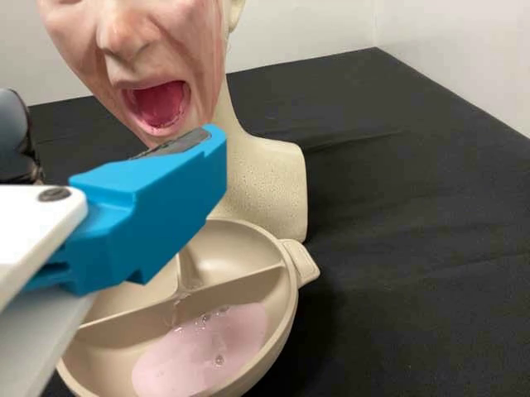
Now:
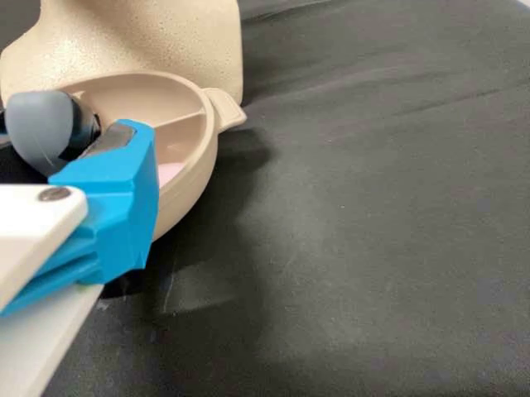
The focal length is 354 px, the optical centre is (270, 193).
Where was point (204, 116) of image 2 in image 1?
[284, 269]
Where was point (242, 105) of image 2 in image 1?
[305, 241]
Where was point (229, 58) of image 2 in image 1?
[297, 203]
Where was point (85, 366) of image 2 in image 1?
out of view
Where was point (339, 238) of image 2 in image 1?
out of view
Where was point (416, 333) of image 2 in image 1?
out of view
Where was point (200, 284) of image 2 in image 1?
out of view
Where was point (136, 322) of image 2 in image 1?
out of view
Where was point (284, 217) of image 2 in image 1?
[356, 373]
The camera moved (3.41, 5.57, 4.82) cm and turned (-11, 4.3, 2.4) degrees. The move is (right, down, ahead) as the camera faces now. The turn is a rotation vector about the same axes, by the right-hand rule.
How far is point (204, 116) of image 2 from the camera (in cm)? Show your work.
In image 1: (284, 269)
Lens distortion: small
Without the rotation = (284, 269) rotated by (11, -4.3, -2.4) degrees = (259, 200)
Disparity in y = 200 - 116 = 84 px
Pixels from centre = 200 - 193 = 7 px
Depth = (focal length × move down - pixels from centre × move ahead) / disparity = (354 × 5.57 - 7 × 4.82) / 84 = (1971.78 - 33.74) / 84 = 1938.04 / 84 = 23.1 cm
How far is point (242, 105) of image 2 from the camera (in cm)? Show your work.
In image 1: (305, 241)
Lens distortion: small
Without the rotation = (305, 241) rotated by (11, -4.3, -2.4) degrees = (279, 172)
Disparity in y = 172 - 105 = 67 px
Pixels from centre = 172 - 193 = -21 px
Depth = (focal length × move down - pixels from centre × move ahead) / disparity = (354 × 5.57 - (-21) × 4.82) / 67 = (1971.78 - (-101.22)) / 67 = 2073 / 67 = 30.9 cm
